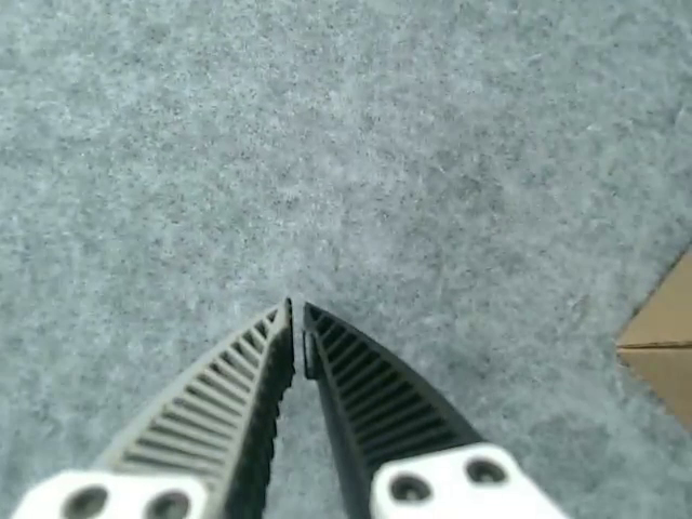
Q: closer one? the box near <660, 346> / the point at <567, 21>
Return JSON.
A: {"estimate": "box near <660, 346>"}
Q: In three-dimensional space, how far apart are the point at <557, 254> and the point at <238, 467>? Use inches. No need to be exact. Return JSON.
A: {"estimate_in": 5}
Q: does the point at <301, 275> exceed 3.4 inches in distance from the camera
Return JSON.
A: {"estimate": true}
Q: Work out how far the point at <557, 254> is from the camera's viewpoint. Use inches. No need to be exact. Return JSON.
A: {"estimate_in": 7}
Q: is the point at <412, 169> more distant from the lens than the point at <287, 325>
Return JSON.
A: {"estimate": true}
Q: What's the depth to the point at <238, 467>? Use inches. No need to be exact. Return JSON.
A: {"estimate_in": 3}
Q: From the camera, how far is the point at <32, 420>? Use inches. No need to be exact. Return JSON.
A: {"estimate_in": 6}
